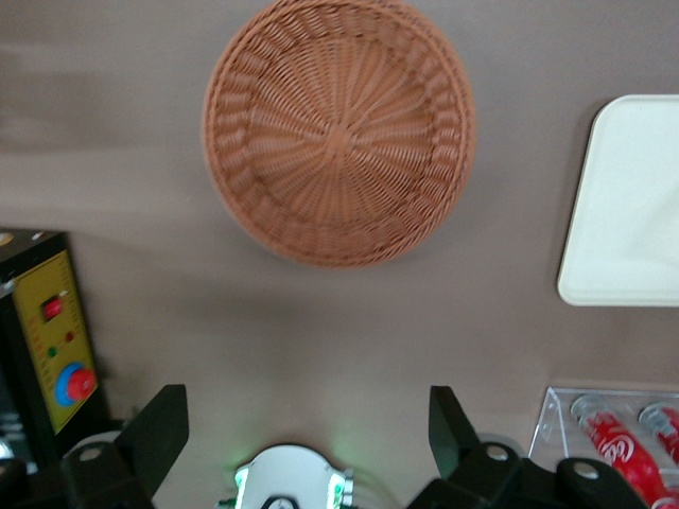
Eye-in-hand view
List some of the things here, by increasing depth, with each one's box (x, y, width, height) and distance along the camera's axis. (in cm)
round wicker basket: [204, 0, 271, 267], 47.4 cm
white plastic tray: [558, 95, 121, 211], 53.0 cm
black yellow control box: [0, 227, 109, 242], 53.5 cm
red Coca-Cola can: [571, 394, 108, 115], 53.7 cm

